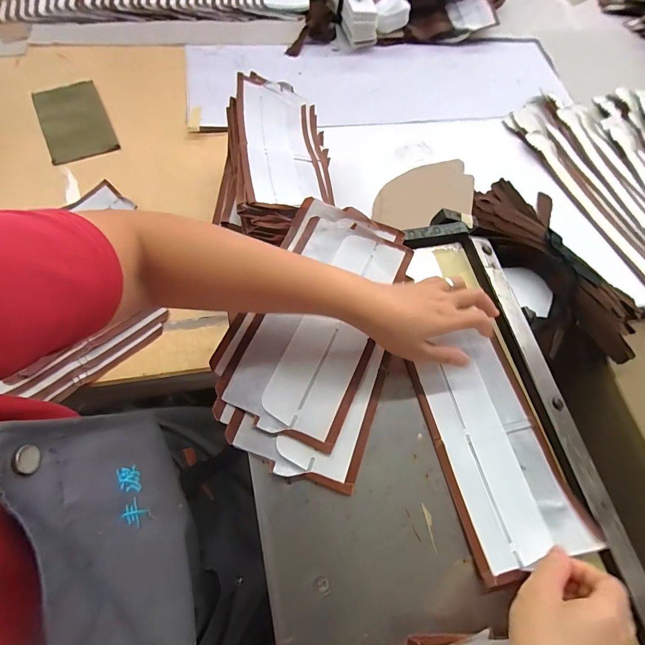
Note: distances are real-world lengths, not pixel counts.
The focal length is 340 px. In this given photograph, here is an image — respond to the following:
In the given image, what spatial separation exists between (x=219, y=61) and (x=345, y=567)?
922 millimetres

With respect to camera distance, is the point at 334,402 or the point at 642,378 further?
the point at 642,378

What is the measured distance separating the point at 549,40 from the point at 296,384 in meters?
1.059

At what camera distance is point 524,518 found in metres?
0.298

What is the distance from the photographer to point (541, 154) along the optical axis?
65.8 cm

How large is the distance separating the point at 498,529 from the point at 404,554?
85mm

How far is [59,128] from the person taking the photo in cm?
62.0

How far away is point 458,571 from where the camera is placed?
0.943ft

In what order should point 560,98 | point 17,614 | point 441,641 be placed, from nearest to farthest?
point 17,614 < point 441,641 < point 560,98

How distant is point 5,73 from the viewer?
0.678 m

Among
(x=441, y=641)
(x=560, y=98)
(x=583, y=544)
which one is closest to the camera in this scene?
(x=441, y=641)

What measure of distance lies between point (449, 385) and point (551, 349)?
266 millimetres

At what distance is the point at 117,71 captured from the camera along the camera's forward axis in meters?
0.709

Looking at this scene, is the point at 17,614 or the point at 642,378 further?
the point at 642,378

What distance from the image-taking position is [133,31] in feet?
2.528

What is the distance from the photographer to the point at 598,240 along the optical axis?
0.585m

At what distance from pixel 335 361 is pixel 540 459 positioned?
8.37 inches

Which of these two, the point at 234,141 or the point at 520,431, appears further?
the point at 234,141

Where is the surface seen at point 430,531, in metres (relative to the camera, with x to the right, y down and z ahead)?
(0.093, 0.181, 0.297)

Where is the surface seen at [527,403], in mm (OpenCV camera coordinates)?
(204, 81, 340)

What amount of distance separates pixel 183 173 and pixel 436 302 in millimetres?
570

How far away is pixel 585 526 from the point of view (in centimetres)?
29.1

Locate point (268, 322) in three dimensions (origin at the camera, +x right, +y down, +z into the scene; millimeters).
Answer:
(-55, 0, 348)
